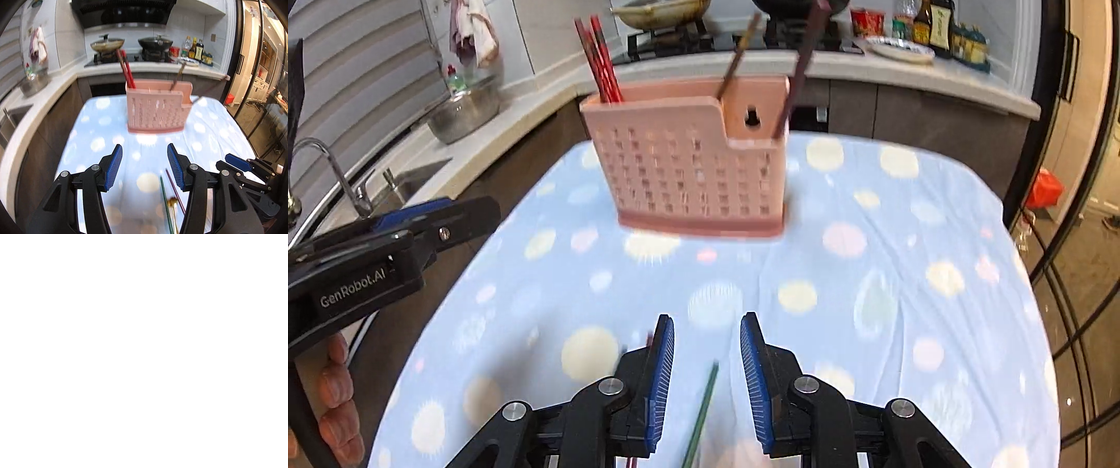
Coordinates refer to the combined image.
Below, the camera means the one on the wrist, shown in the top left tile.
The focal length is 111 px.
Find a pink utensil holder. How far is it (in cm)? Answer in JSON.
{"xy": [156, 111], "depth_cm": 28.4}
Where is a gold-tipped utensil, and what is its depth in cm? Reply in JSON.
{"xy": [173, 203], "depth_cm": 17.8}
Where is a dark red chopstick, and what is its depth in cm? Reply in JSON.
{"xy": [174, 188], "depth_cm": 21.3}
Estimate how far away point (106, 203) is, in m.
0.177
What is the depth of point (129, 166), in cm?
25.5
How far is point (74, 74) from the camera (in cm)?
61.2
